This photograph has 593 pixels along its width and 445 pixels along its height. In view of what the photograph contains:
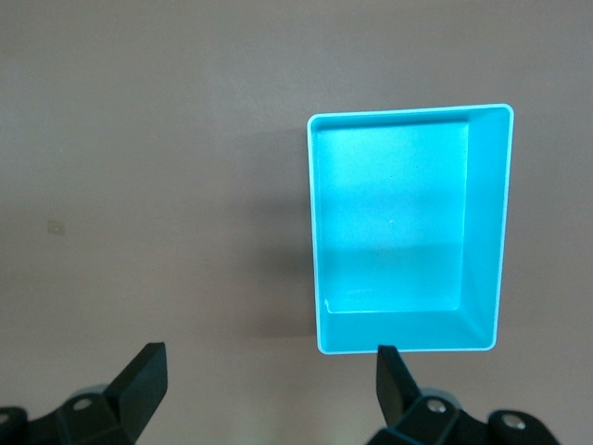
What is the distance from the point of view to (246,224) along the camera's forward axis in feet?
1.861

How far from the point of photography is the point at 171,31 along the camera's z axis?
0.511 m

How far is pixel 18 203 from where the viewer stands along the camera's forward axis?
1.901 feet

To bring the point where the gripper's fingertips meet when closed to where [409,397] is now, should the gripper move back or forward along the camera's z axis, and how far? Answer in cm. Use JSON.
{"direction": "back", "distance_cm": 5.1}

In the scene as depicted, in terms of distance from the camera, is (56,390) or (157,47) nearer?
(157,47)

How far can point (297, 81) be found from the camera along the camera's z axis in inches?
20.35

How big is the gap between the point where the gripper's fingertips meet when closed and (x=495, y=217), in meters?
0.401

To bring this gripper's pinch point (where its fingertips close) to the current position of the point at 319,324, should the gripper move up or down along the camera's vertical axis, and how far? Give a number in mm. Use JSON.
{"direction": "down", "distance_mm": 78}

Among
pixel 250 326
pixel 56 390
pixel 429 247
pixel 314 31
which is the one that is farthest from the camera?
pixel 56 390

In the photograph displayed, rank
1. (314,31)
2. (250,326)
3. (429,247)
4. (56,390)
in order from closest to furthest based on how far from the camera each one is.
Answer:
1. (314,31)
2. (429,247)
3. (250,326)
4. (56,390)

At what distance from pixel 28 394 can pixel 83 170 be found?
1.454 feet

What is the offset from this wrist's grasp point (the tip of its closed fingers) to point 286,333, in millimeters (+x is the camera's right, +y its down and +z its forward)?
(-9, 125, 441)

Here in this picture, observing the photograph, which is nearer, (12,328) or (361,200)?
(361,200)

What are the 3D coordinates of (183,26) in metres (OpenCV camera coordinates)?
(-0.164, -0.283, 0.509)

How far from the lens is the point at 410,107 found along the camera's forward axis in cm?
51.7

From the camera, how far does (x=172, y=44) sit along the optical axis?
0.515m

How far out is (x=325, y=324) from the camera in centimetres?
54.9

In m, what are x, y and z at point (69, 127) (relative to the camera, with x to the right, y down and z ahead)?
(-0.355, -0.149, 0.548)

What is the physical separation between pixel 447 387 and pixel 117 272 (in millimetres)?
594

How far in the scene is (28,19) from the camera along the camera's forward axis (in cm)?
51.7

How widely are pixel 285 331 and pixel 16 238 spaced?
0.477m

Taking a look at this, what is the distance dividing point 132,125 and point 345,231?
365 mm

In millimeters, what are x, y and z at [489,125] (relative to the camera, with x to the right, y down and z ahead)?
(247, -127, 461)

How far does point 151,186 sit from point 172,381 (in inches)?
13.72

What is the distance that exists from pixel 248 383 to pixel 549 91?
25.89 inches

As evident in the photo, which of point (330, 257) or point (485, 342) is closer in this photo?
point (485, 342)

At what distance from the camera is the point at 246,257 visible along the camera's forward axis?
57.9 cm
